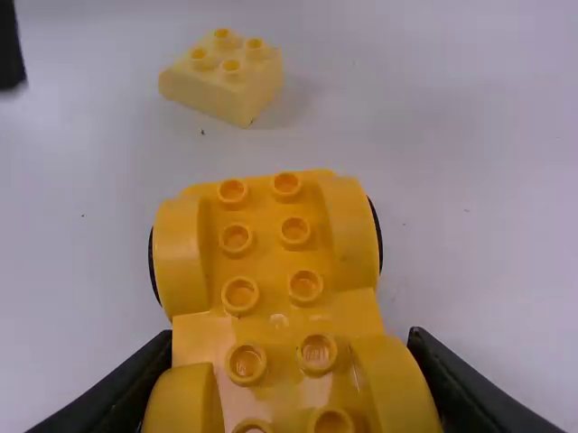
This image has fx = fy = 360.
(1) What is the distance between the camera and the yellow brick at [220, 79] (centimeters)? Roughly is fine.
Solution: 14 cm
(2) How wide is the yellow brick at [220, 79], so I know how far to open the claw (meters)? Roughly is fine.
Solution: 0.04 m
